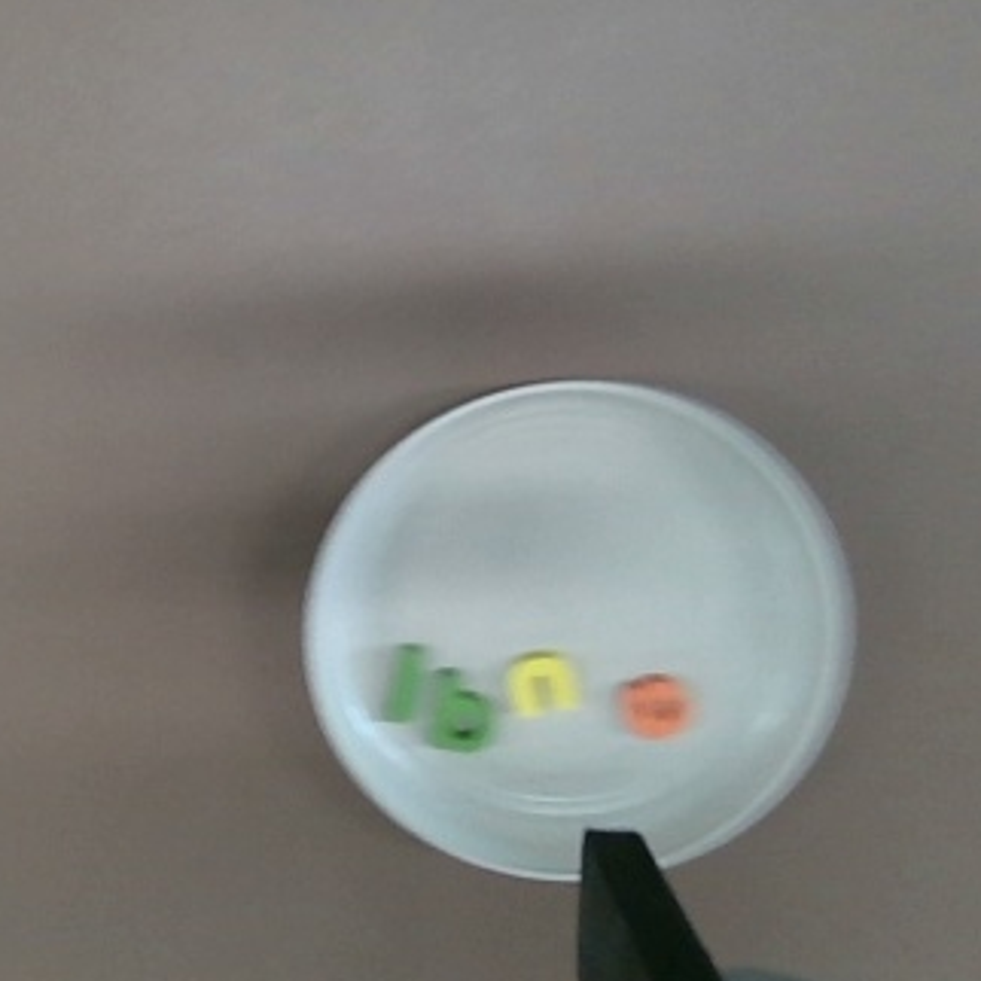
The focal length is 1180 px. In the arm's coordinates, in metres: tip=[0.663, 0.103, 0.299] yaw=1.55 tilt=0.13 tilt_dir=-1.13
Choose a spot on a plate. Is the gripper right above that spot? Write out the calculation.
Plate: pixel (580, 601)
Spot straight below the gripper: (373, 442)
Error right in the picture ~ 0.081 m
Error up in the picture ~ -0.061 m
Picture right, in the arm's axes = (cos(yaw), sin(yaw)) = (cos(1.55), sin(1.55)) = (0.021, 1.000)
Picture up, in the arm's axes = (-sin(yaw), cos(yaw)) = (-1.000, 0.021)
Move = error right * picture right + error up * picture up = 0.081 * (0.021, 1.000) + (-0.061) * (-1.000, 0.021) = (0.063, 0.080) m
Target = tip + move = (0.663, 0.103) + (0.063, 0.080) = (0.726, 0.183) m
Length of the move = sqrt(0.063**2 + 0.080**2) = 0.102 m
Lined up (within 0.02 m)? 0.102 >= 0.02, so no
